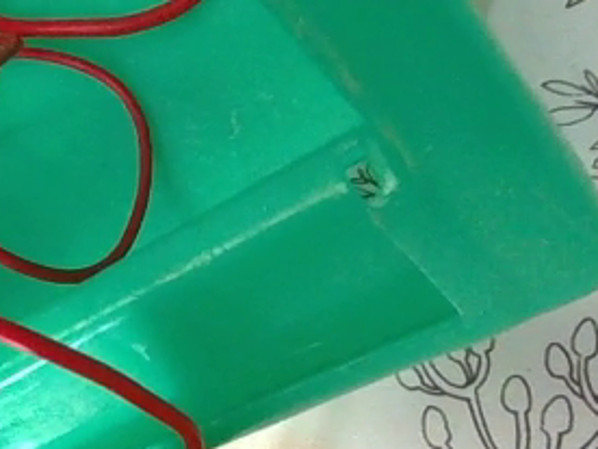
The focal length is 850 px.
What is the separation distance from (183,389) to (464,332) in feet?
0.094

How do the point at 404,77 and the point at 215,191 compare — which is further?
the point at 215,191

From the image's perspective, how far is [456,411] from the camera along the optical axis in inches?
4.52

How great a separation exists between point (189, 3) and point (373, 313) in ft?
0.195

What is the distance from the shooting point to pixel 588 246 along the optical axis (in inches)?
2.87

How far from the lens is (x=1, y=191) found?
13.3 centimetres

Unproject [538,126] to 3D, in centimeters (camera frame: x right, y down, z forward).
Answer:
(1.7, -0.7, 6.4)

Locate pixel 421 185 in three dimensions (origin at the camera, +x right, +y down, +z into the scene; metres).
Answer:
(0.009, -0.003, 0.066)

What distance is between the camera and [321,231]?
0.074m

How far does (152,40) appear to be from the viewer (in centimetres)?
12.1

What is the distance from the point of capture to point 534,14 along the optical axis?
107 mm

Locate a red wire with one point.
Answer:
(66, 363)

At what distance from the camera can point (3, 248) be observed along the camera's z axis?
5.21 inches

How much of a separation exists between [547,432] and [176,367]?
0.166 ft

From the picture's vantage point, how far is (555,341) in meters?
0.109

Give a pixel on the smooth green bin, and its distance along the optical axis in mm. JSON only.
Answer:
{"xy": [349, 90], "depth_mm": 58}

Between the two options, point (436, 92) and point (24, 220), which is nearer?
point (436, 92)

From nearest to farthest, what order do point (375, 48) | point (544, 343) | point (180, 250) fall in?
point (375, 48), point (180, 250), point (544, 343)

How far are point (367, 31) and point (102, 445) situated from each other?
6.0 cm
